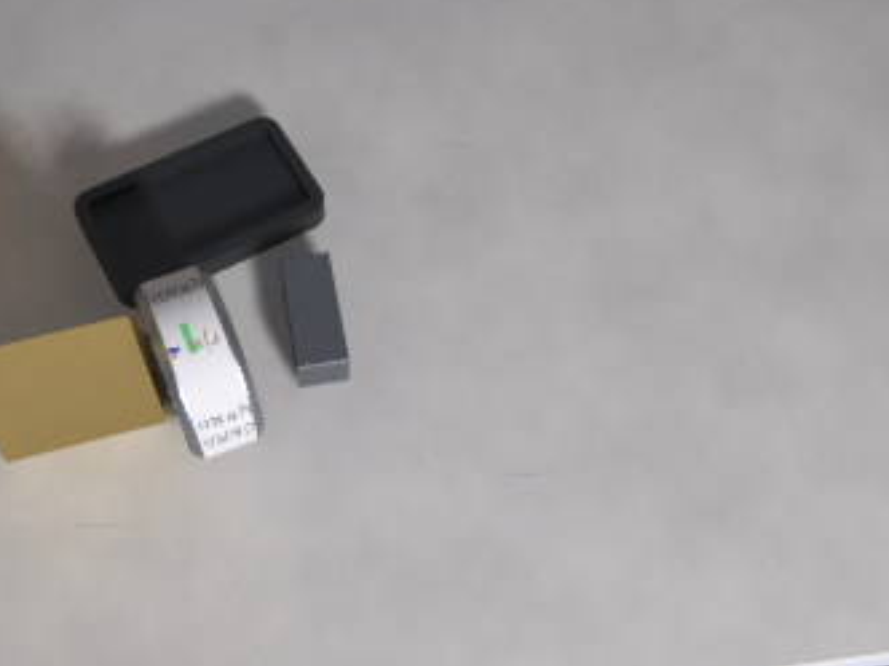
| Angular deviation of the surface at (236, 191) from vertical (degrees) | 90° |
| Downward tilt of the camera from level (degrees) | 62° |
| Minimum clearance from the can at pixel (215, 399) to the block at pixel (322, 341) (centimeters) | 2.5 cm |
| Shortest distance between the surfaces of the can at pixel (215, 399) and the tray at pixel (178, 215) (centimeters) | 2.6 cm |
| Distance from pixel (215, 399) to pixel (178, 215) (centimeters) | 15.3 cm |
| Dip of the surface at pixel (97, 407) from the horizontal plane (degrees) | 90° |
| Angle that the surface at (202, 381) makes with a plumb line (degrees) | 52° |
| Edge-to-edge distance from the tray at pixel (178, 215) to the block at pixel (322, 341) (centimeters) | 2.0 cm |
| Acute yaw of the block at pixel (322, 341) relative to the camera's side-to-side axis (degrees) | 78° |
